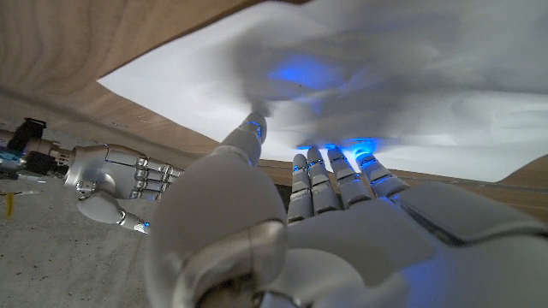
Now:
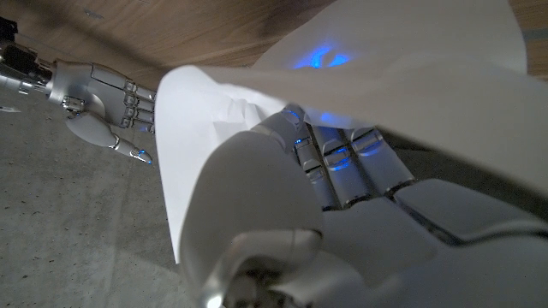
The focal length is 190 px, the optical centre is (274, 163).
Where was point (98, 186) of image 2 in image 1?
[109, 246]
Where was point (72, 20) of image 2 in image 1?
[103, 125]
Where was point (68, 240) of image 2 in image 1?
[68, 307]
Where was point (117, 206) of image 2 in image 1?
[124, 267]
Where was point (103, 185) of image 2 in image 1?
[114, 245]
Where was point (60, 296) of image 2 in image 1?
out of view
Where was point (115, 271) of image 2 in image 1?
out of view
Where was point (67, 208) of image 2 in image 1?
[75, 271]
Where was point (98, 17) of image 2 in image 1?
[125, 127]
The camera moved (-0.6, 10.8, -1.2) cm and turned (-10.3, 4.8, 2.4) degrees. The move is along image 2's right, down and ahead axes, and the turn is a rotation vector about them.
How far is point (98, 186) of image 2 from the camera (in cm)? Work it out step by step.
Same point in image 1: (109, 246)
Lens distortion: small, but non-square pixels can throw off triangulation
Estimated depth ~ 70.6 cm
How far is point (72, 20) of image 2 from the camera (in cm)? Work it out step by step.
Same point in image 1: (103, 125)
Lens distortion: small, but non-square pixels can throw off triangulation
Estimated depth ~ 30.8 cm
